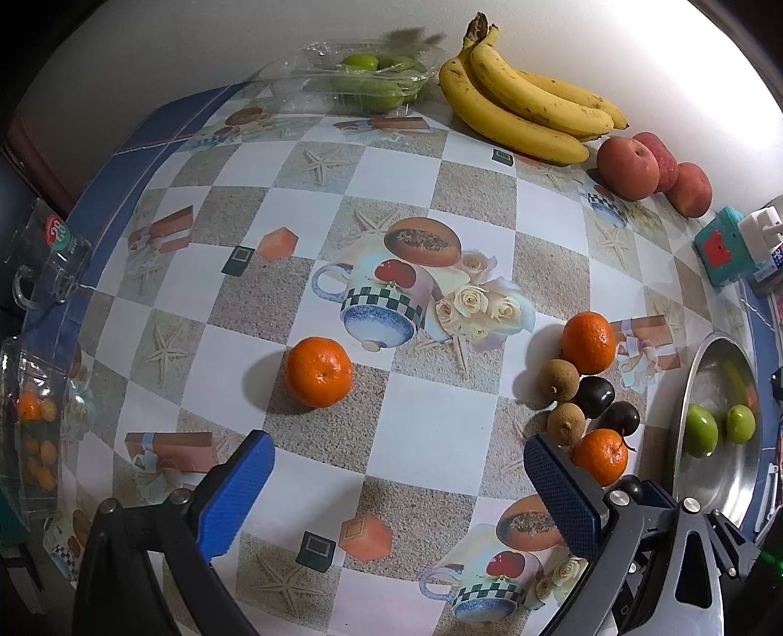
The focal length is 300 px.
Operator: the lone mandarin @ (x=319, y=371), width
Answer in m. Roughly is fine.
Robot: Roughly 0.04 m.
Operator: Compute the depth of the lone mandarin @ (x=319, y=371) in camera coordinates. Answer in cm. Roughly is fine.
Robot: Roughly 15 cm.
